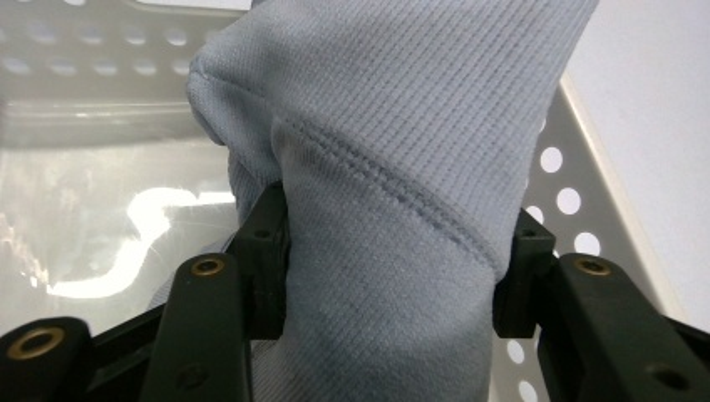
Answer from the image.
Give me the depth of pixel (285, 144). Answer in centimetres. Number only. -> 8.1
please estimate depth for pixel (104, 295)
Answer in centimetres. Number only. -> 13.6
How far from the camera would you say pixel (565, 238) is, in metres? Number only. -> 0.119
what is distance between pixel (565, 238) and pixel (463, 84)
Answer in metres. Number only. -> 0.078
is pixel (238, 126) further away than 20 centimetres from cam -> No.
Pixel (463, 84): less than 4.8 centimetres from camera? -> No.
